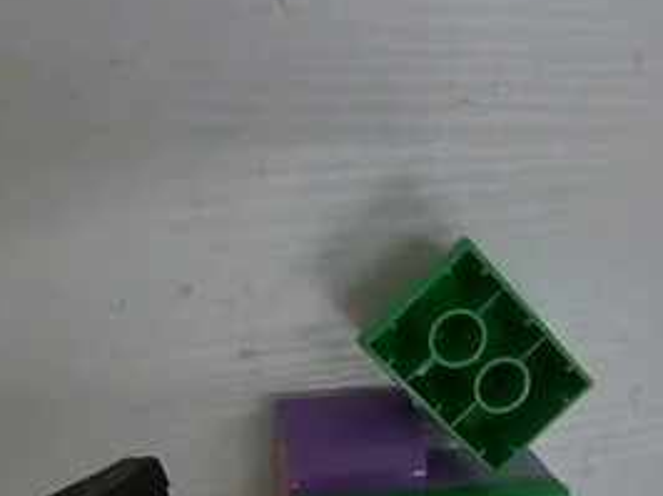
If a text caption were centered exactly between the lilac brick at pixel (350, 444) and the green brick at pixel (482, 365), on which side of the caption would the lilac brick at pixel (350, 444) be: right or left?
left
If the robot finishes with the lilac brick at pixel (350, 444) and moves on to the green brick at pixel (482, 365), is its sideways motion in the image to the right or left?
right
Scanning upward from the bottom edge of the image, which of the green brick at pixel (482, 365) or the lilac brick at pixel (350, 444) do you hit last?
the green brick
